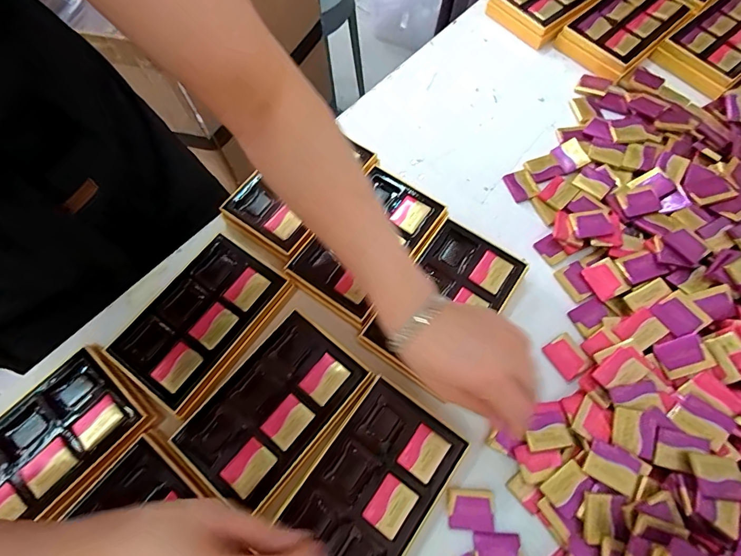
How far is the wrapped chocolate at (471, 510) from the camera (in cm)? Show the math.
Edge pixels: (447, 511), (493, 512)
Physical size ≈ 4.0 cm
Size in the image = √((493 - 447)² + (512 - 511)²) = 46 px
Focal length ≈ 410 px
Depth = focal length × physical size / size in the image = 410 × 4.0 / 46 = 35.7 cm
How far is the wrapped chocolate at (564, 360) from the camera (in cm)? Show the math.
Edge pixels: (552, 339), (581, 375)
Physical size ≈ 4.6 cm
Size in the image = √((581 - 552)² + (375 - 339)²) = 46 px
Depth = focal length × physical size / size in the image = 410 × 4.6 / 46 = 41.0 cm
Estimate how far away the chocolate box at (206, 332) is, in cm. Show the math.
Edge pixels: (246, 251), (138, 381)
Physical size ≈ 17.3 cm
Size in the image = √((246 - 138)² + (381 - 251)²) = 169 px
Depth = focal length × physical size / size in the image = 410 × 17.3 / 169 = 42.0 cm
